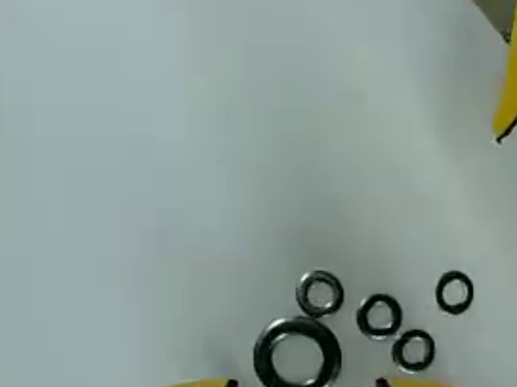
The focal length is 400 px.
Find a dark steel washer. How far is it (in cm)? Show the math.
Pixel: (308, 328)
Endpoints: (254, 358), (340, 358)
Size in pixels = 340 - 254 = 86 px
Actual size ≈ 3.6 cm
Depth = focal length × actual size / size in pixels = 400 × 3.6 / 86 = 16.7 cm
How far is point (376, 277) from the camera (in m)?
0.166
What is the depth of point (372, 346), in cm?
16.1
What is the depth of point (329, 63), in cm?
18.4
